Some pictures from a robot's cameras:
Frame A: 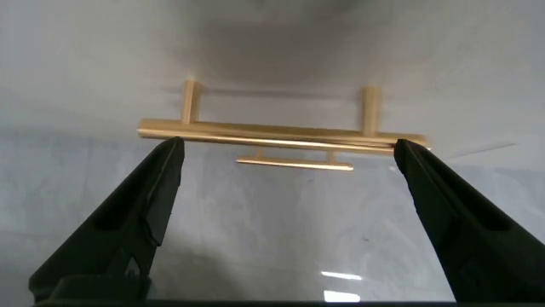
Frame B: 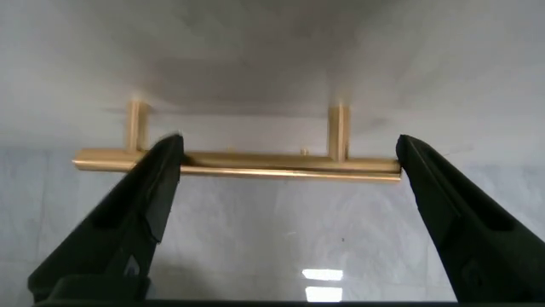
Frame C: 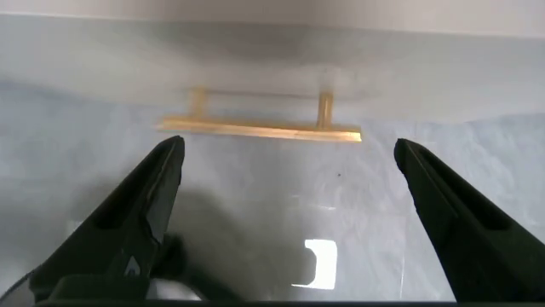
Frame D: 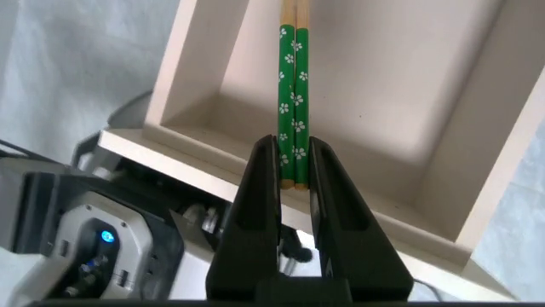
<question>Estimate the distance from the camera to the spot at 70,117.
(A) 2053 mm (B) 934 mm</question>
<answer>(B)</answer>
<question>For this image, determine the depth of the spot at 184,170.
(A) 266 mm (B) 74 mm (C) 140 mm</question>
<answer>(A)</answer>
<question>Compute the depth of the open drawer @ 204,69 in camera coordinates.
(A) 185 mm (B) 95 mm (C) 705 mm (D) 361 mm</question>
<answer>(D)</answer>
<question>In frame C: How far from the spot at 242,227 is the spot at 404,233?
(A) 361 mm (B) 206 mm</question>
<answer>(A)</answer>
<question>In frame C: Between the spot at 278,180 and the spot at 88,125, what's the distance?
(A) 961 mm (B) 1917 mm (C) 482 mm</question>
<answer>(C)</answer>
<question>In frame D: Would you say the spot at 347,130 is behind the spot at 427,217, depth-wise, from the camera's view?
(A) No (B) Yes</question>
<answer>(B)</answer>
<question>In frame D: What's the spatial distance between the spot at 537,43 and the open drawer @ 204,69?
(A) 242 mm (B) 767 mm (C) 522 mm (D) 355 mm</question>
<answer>(D)</answer>
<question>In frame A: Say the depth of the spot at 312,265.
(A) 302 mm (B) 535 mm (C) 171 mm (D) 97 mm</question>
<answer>(B)</answer>
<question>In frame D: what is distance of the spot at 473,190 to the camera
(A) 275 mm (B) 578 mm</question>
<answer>(A)</answer>
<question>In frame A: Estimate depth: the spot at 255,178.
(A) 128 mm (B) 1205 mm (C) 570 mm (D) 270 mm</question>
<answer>(C)</answer>
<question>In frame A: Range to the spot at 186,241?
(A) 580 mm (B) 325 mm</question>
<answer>(A)</answer>
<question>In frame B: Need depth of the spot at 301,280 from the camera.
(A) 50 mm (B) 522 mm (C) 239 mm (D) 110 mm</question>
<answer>(B)</answer>
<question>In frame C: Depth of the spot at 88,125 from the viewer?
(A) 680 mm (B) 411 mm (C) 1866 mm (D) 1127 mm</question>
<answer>(A)</answer>
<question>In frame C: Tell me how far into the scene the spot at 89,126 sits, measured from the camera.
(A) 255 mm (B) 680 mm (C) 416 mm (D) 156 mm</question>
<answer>(B)</answer>
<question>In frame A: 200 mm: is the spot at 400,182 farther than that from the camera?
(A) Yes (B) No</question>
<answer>(A)</answer>
